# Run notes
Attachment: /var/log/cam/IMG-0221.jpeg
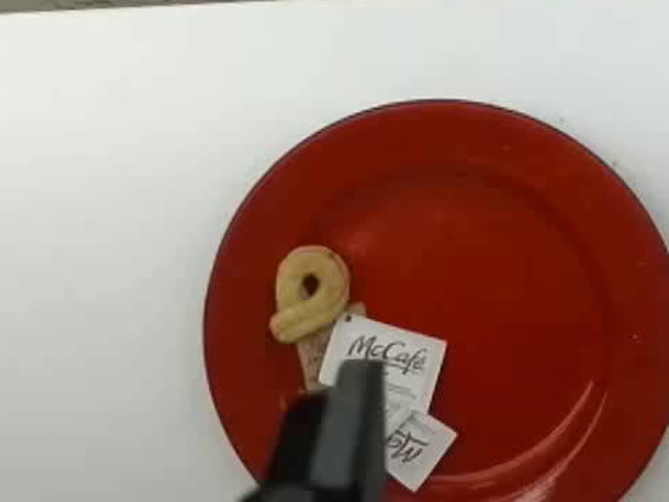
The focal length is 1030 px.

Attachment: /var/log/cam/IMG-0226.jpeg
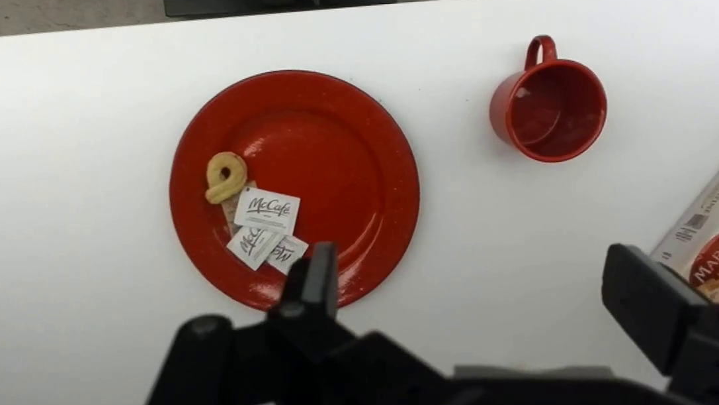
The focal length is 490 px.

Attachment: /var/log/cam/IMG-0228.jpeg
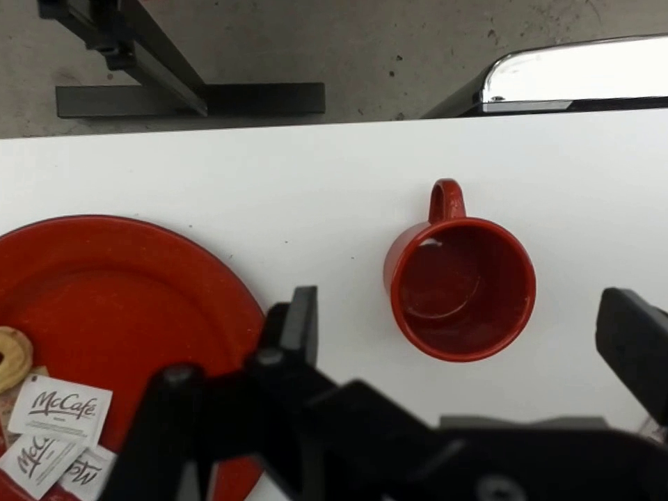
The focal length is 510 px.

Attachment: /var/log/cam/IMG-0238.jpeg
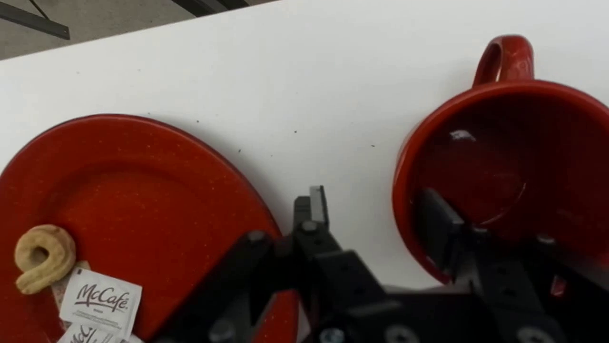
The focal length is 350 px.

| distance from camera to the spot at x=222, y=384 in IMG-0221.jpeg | 58.4 centimeters |
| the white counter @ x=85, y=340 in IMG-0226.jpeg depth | 56.3 centimeters |
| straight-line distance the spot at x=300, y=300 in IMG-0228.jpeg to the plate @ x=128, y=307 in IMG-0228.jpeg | 28.2 centimeters |
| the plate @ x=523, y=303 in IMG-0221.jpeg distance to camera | 55.9 centimeters |
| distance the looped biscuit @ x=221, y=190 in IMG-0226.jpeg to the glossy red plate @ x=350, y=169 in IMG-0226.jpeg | 13.5 centimeters |
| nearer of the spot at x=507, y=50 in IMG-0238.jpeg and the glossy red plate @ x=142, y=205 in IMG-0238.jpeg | the spot at x=507, y=50 in IMG-0238.jpeg |
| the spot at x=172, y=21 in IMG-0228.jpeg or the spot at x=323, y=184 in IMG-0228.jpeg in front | the spot at x=323, y=184 in IMG-0228.jpeg |
